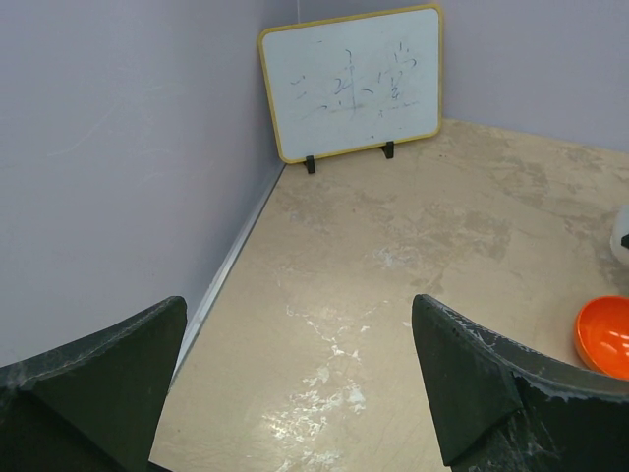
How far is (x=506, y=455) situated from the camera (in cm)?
7.5

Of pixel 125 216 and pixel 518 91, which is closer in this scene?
pixel 125 216

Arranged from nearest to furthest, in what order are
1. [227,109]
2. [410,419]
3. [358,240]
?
1. [410,419]
2. [227,109]
3. [358,240]

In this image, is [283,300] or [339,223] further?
[339,223]

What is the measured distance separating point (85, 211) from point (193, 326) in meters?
0.248

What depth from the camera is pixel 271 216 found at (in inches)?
25.06

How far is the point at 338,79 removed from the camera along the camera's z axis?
2.041 feet

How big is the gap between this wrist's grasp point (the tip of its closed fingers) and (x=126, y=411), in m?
0.067

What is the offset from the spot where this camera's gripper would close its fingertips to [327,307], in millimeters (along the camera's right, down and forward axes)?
(20, 72, 399)

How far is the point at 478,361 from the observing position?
88 millimetres

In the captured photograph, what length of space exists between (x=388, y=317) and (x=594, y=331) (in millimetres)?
260

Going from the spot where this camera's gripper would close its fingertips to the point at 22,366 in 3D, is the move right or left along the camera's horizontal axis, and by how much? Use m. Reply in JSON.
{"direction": "left", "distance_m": 0.055}

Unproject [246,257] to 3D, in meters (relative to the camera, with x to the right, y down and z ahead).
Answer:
(-0.114, 0.028, 0.597)

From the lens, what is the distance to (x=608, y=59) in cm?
58.5

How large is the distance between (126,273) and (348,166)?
41.0cm

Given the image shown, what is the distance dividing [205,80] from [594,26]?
567 mm

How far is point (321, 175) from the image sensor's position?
2.230ft

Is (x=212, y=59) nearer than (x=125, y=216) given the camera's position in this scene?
No

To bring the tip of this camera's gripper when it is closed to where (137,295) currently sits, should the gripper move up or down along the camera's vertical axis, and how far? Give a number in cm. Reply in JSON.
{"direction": "down", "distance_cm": 4.2}

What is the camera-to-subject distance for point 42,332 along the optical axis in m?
0.346

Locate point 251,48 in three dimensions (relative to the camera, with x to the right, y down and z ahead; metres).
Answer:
(-0.101, -0.283, 0.564)

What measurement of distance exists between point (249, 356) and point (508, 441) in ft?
1.555

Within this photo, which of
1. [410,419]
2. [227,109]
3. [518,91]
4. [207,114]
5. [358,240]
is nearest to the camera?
[410,419]

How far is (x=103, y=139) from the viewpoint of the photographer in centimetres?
35.9

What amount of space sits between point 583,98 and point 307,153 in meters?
0.478

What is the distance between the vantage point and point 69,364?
0.082 metres

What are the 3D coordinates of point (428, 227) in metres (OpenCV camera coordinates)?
(0.174, -0.019, 0.612)
